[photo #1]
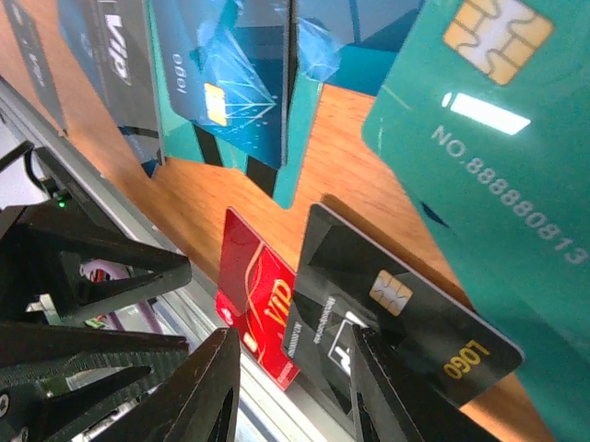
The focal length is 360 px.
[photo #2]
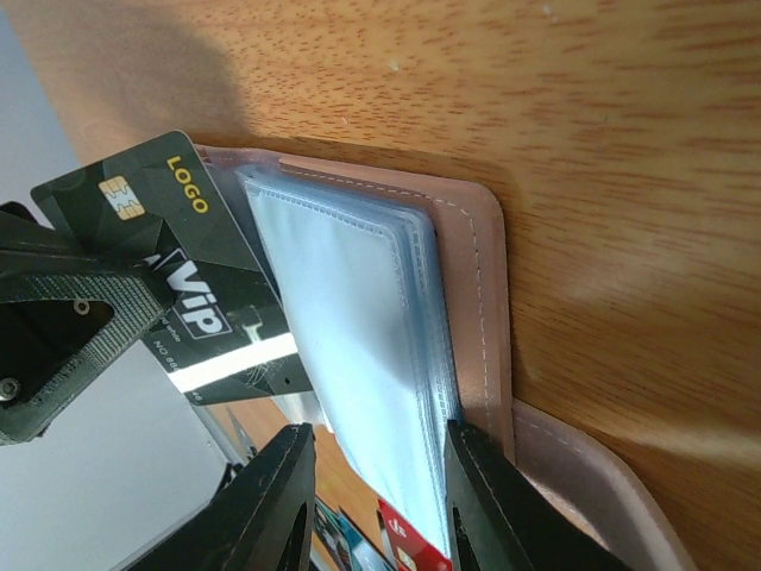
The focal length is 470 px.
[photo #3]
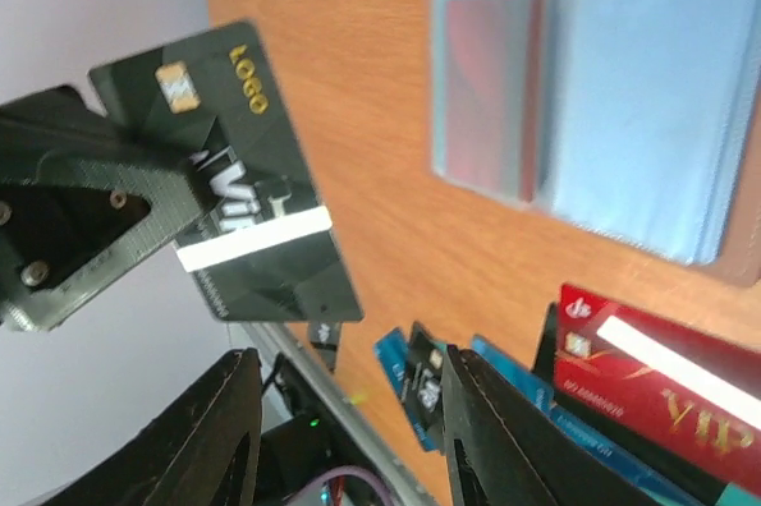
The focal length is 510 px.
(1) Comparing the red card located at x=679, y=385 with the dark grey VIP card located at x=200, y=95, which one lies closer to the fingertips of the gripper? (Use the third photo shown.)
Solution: The dark grey VIP card.
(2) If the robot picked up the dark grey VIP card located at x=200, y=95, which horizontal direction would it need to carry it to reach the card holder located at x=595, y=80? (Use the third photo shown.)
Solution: Right.
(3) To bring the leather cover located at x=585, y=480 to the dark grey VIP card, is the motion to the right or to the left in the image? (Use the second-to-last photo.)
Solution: Left.
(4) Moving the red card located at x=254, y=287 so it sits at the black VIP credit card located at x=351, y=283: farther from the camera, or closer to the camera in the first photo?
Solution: Closer.
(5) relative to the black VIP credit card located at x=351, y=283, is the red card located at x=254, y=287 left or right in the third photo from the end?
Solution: Left.
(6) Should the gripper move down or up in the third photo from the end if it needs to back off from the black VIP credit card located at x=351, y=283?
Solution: Down.
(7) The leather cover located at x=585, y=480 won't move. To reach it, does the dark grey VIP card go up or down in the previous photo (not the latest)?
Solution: Down.
